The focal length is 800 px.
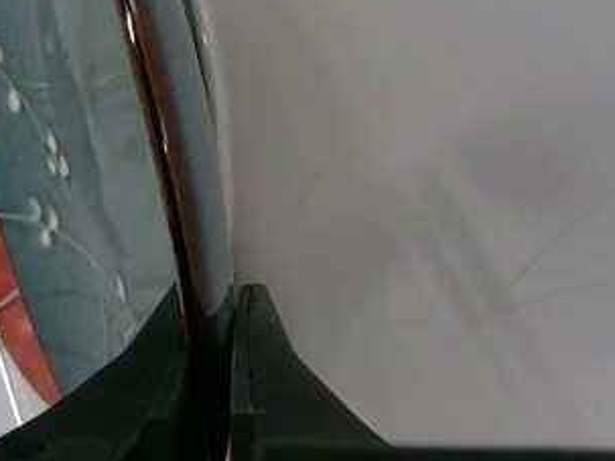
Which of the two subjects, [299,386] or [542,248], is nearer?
[299,386]

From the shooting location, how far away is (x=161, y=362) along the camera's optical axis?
0.335 ft

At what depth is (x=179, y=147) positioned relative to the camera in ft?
0.360

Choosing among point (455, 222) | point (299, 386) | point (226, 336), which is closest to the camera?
point (299, 386)

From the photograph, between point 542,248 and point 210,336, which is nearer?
point 210,336

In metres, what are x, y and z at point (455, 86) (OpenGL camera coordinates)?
(0.042, 0.042, -0.232)

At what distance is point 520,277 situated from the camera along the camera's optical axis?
0.237m

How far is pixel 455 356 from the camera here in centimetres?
27.1

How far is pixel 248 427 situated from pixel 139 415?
0.041ft

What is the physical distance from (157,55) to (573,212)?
14.0 centimetres

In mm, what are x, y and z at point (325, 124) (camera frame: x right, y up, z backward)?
(6, 39, -296)

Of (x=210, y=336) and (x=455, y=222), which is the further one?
(x=455, y=222)

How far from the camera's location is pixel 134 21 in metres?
0.106

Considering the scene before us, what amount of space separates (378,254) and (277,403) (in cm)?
20.4

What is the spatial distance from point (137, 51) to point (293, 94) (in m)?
0.202

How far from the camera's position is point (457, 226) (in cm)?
25.3

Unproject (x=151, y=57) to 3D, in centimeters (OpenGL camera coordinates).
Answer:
(-2.1, 2.4, -10.7)

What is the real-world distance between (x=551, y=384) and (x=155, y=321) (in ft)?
0.509

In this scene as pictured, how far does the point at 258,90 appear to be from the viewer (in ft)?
1.068

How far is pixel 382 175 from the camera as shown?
0.908ft

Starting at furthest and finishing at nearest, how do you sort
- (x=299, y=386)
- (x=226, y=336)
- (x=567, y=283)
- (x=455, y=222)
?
(x=455, y=222)
(x=567, y=283)
(x=226, y=336)
(x=299, y=386)

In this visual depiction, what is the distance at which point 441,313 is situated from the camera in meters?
0.272
